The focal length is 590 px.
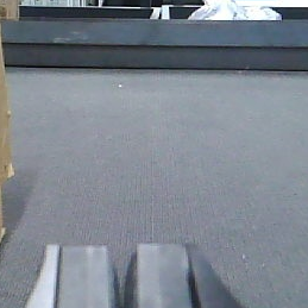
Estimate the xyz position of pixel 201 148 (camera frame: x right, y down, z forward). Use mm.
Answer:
(53, -7, 658)

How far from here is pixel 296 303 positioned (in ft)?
1.298

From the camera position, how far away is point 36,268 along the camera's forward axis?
1.421ft

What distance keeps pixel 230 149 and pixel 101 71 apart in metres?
0.435

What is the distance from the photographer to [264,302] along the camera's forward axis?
0.396 m

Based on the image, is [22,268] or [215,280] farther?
[22,268]

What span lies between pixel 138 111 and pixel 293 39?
0.404 metres

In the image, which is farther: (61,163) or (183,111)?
(183,111)

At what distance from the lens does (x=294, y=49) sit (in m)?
1.055

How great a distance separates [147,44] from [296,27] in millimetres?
267

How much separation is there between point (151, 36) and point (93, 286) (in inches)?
38.70

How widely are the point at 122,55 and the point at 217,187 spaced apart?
1.794 ft

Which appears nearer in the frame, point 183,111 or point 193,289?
point 193,289

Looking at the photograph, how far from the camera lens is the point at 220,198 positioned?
1.777ft

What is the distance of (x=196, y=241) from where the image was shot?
47.2 centimetres

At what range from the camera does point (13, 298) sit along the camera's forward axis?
387 mm

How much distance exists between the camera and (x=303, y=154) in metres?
0.647

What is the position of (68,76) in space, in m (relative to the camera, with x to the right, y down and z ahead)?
(-0.147, -0.133, 1.001)

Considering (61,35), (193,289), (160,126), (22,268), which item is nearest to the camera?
(193,289)

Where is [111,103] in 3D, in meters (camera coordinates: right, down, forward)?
(-0.060, -0.071, 0.825)

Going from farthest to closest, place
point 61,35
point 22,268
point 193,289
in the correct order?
point 61,35, point 22,268, point 193,289

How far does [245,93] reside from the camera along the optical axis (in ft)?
2.875

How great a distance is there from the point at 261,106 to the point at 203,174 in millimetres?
255
